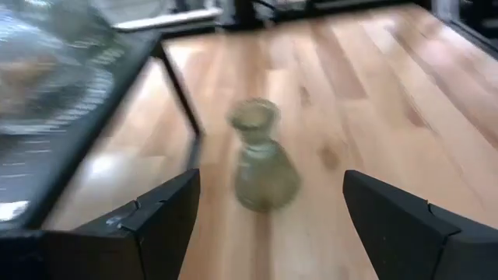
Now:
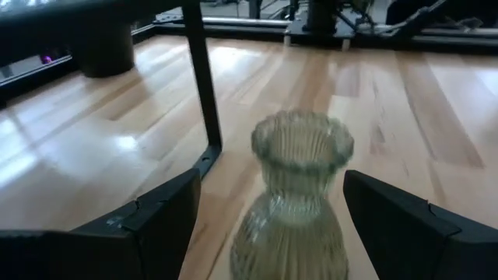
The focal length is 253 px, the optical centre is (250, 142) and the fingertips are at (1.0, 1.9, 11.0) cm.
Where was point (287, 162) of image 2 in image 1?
[249, 126]
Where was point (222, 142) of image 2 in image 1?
[203, 130]
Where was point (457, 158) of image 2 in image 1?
[351, 94]
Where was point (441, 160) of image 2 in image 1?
[343, 98]
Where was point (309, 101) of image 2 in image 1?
[252, 79]
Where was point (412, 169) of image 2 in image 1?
[327, 110]
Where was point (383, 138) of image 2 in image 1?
[307, 93]
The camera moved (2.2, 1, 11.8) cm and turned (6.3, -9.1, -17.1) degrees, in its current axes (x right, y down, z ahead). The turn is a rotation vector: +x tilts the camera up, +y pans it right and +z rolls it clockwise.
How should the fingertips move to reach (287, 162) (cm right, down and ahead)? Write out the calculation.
Match in image 1: (249, 126)
Lens distortion: small
With the camera's turn undone = (249, 126) rotated by (-6.3, 9.1, 17.1) degrees = (290, 160)
Disparity in x = 290 − 287 = 3 px, too small to triangulate
Depth by eye ≈ 13.8 cm
Right of the camera = (x − centre x) × depth / focal length = (287 − 250) × 13.8 / 253 = 2.0 cm
Down from the camera = (y − centre y) × depth / focal length = (162 − 142) × 13.8 / 253 = 1.1 cm
Offset = (right, down, depth) − fingertips = (2.0, 1.1, 13.8) − (1.0, 1.9, 11.0) = (1.0, -0.8, 2.8) cm
Between the fingers? no
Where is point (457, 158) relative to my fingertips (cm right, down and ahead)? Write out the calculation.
Match in image 1: (351, 94)
Lens distortion: small
With the camera's turn undone = (351, 94) rotated by (-6.3, 9.1, 17.1) degrees = (406, 159)
Disparity in x = 406 − 457 = -51 px
Pixels from centre = 406 − 250 = 156 px
Depth = (focal length × move right − pixels from centre × move ahead) / disparity = (253 × 2.2 − 156 × 11.8) / (-51) = (556.6 − 1840.8) / (-51) = -1284.2 / (-51) = 25.2 cm
Right of the camera ≈ 20.9 cm
Down from the camera ≈ 1.5 cm
Offset = (right, down, depth) − fingertips = (20.9, 1.5, 25.2) − (1.0, 1.9, 11.0) = (19.9, -0.4, 14.2) cm
Between the fingers? no
